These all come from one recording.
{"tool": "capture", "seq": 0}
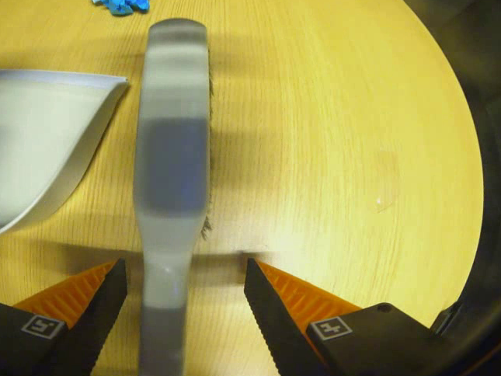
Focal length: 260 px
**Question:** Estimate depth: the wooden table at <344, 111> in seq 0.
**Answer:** 7.0 in

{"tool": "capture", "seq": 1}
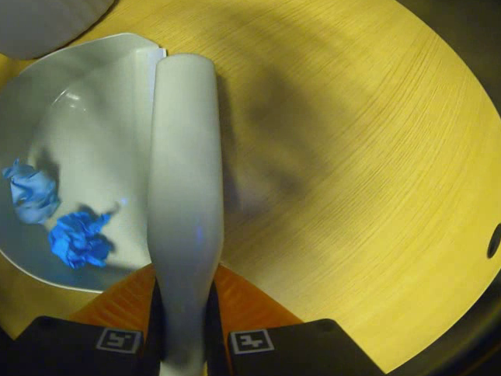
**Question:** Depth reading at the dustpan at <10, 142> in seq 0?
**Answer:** 4.4 in

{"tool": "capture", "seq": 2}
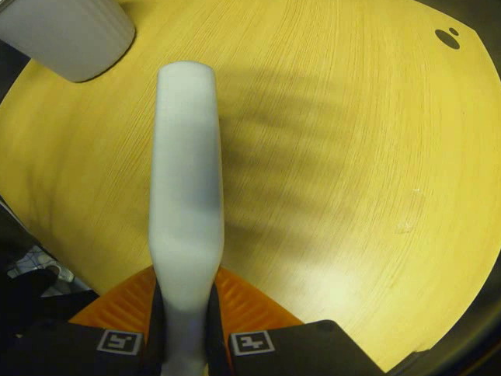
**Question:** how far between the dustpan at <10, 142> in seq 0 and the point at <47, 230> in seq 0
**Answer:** 3.2 in

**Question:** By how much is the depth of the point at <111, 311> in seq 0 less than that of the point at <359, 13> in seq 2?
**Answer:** 6.7 in

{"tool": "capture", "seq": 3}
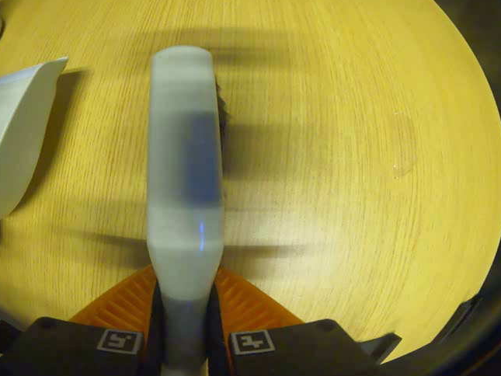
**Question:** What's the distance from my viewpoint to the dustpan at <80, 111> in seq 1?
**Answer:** 4.9 in

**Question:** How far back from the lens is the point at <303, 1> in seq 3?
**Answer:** 6.4 in

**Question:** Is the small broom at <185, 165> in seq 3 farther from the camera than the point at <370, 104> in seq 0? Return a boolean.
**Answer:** false

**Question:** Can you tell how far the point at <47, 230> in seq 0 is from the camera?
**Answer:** 4.8 in

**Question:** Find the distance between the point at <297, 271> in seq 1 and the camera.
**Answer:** 7.1 in

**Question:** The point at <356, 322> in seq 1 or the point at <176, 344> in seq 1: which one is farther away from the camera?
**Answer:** the point at <356, 322> in seq 1

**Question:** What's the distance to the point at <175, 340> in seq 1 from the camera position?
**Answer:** 3.3 in

